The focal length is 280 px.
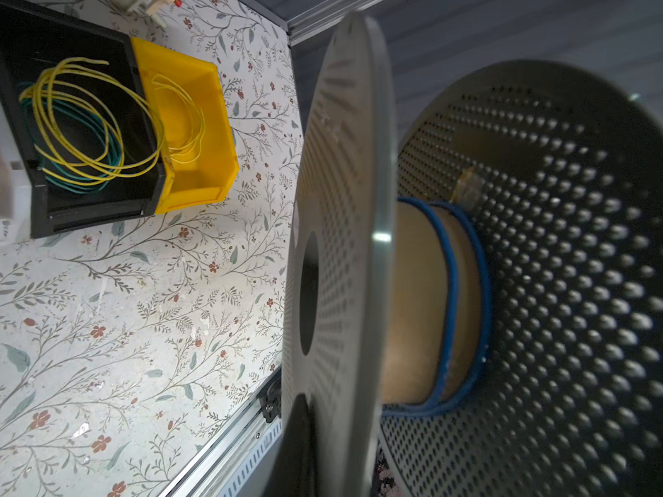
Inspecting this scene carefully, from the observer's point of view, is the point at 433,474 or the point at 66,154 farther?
the point at 66,154

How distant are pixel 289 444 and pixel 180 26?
1.860 feet

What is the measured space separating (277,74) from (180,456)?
725 millimetres

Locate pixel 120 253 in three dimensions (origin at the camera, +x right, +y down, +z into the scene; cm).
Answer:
(-26.9, 0.6, 34.0)

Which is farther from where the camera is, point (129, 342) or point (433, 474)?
point (129, 342)

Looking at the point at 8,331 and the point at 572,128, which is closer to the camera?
the point at 572,128

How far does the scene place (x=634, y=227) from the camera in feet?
0.23

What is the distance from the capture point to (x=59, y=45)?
248mm

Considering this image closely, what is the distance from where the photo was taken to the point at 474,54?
1.994 feet

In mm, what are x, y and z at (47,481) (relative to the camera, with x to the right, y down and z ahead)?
(-295, 225, 271)

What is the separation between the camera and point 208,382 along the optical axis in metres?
0.45

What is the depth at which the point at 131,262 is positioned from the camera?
1.151 feet

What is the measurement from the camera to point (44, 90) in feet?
0.74

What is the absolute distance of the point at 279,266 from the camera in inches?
24.72

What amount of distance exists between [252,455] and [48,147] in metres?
0.56

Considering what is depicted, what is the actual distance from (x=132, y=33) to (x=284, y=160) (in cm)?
34.4

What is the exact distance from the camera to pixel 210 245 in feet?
1.52
